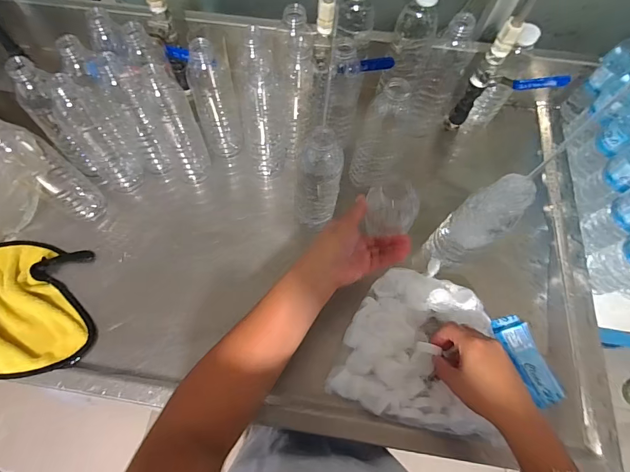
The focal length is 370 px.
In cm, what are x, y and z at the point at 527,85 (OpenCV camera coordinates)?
(29.7, -21.1, 53.7)

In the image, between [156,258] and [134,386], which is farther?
[156,258]

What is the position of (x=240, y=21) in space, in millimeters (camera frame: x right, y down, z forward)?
(-138, -391, 662)

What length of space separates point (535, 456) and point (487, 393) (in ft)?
0.207

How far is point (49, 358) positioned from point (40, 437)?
119.6 cm

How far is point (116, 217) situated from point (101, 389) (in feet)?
0.866

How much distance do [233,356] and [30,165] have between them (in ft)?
1.440

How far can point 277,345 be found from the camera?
36.7 cm

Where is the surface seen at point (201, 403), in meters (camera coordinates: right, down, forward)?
(-0.104, 0.153, 0.329)

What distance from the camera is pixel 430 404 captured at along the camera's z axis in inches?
18.67

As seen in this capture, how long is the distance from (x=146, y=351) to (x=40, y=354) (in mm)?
140

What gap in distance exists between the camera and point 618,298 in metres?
0.616

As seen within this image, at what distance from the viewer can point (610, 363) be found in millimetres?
1421

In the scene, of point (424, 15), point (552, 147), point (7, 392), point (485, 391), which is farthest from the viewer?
point (7, 392)

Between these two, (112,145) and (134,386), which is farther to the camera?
(112,145)

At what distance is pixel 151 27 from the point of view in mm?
542

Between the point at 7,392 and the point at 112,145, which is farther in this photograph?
the point at 7,392

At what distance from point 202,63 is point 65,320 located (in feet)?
1.331

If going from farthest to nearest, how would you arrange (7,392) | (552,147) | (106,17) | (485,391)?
1. (7,392)
2. (552,147)
3. (106,17)
4. (485,391)

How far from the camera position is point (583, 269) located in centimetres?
58.7

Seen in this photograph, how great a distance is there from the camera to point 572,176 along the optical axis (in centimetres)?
64.8

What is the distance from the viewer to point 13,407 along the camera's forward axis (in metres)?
1.268

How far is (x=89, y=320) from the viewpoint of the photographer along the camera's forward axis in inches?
20.26
